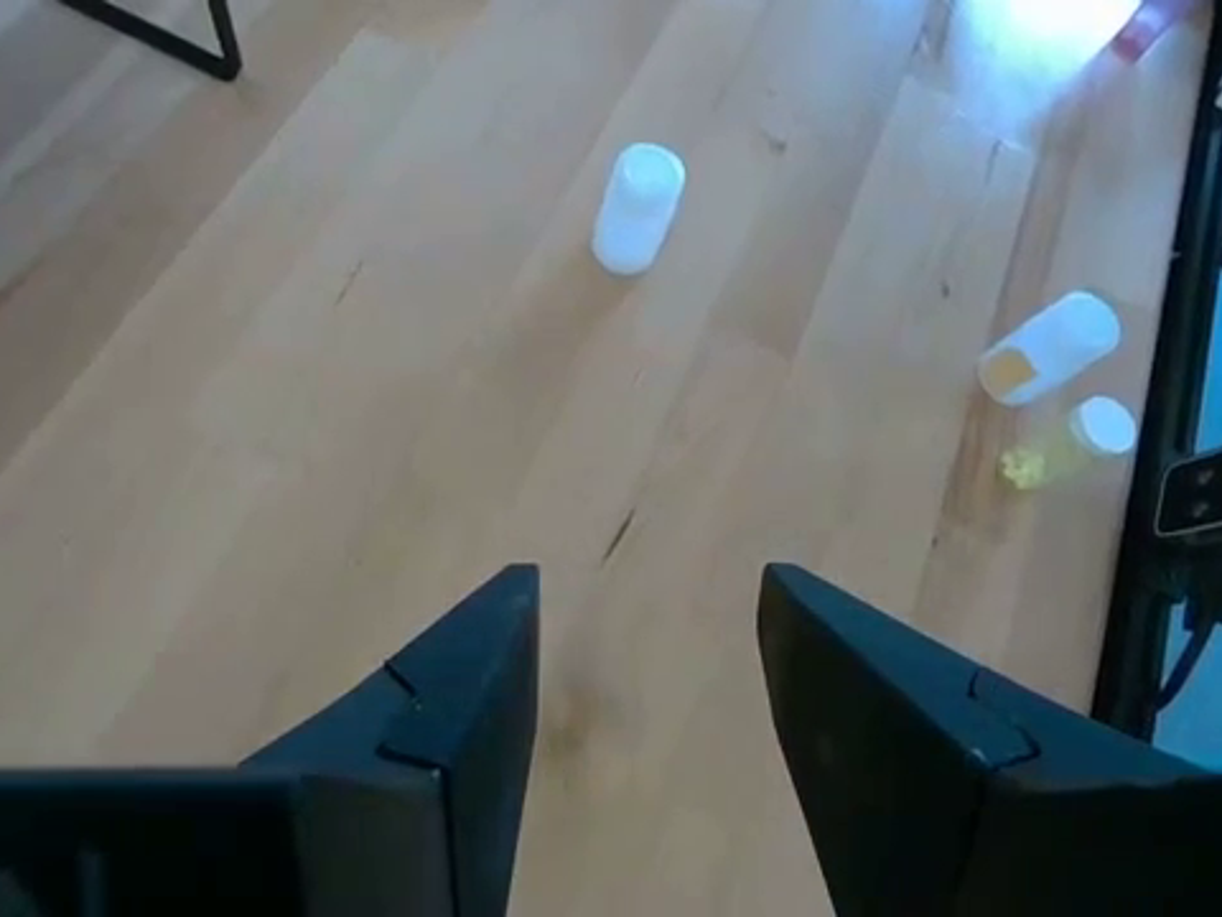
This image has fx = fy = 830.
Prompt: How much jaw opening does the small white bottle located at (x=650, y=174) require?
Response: roughly 3.3 centimetres

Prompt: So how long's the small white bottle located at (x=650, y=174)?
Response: roughly 6.6 centimetres

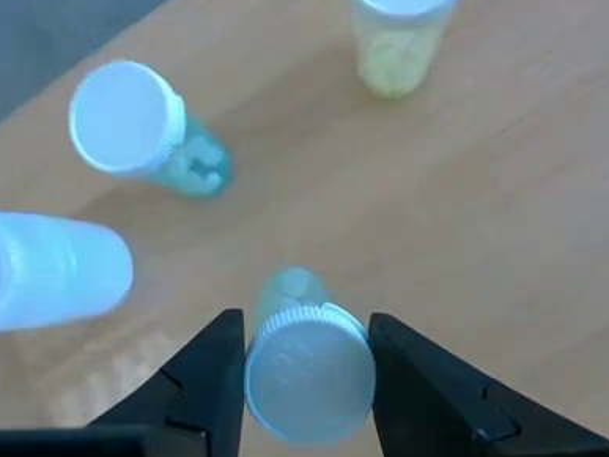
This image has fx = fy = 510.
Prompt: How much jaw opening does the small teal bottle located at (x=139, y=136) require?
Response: roughly 2.4 centimetres

